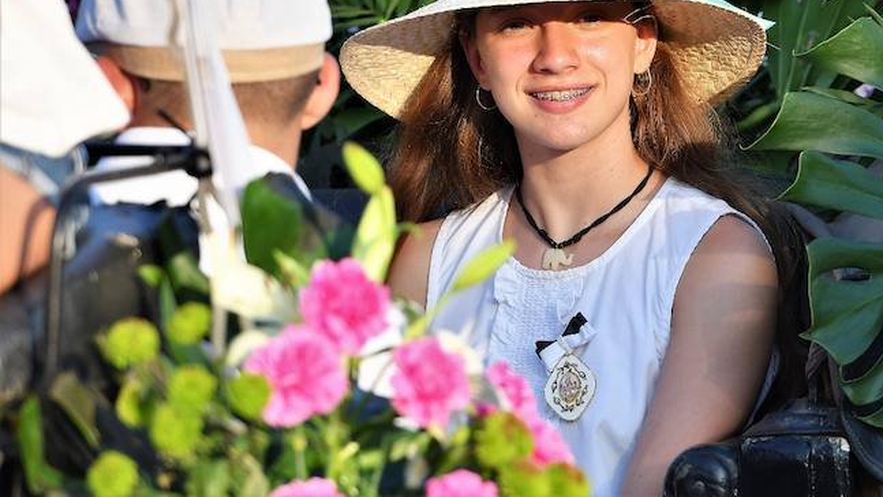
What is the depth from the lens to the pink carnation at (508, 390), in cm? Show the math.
Edges: (496, 362), (528, 417)
Actual size across the view: about 4.6 cm
Size in pixels = sqrt((528 - 496)^2 + (417 - 362)^2) = 64 px
Focal length: about 7430 px
Depth = focal length * actual size / size in pixels = 7430 * 4.6 / 64 = 534.0 cm
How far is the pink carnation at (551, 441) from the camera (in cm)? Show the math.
Edges: (523, 420), (573, 465)
Actual size across the view: about 4.8 cm
Size in pixels = sqrt((573 - 523)^2 + (465 - 420)^2) = 67 px
Depth = focal length * actual size / size in pixels = 7430 * 4.8 / 67 = 532.3 cm
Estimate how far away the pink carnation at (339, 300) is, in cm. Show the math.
Edges: (314, 267), (384, 332)
Actual size across the view: about 6.8 cm
Size in pixels = sqrt((384 - 314)^2 + (332 - 267)^2) = 96 px
Depth = focal length * actual size / size in pixels = 7430 * 6.8 / 96 = 526.3 cm
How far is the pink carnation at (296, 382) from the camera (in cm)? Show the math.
Edges: (262, 411), (348, 378)
Actual size across the view: about 6.5 cm
Size in pixels = sqrt((348 - 262)^2 + (411 - 378)^2) = 92 px
Depth = focal length * actual size / size in pixels = 7430 * 6.5 / 92 = 524.9 cm
